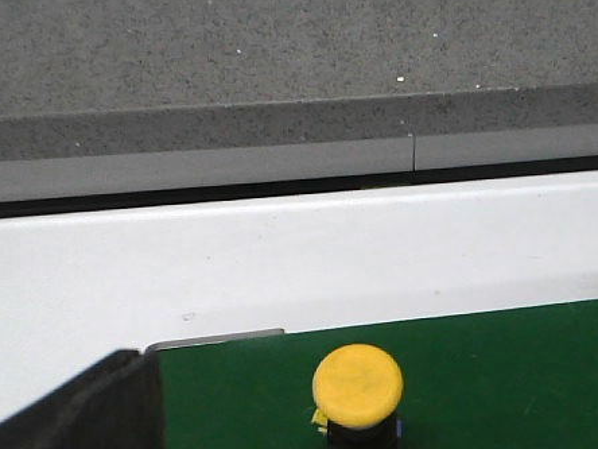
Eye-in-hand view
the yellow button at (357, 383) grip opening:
37 millimeters
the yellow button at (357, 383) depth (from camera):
277 millimeters
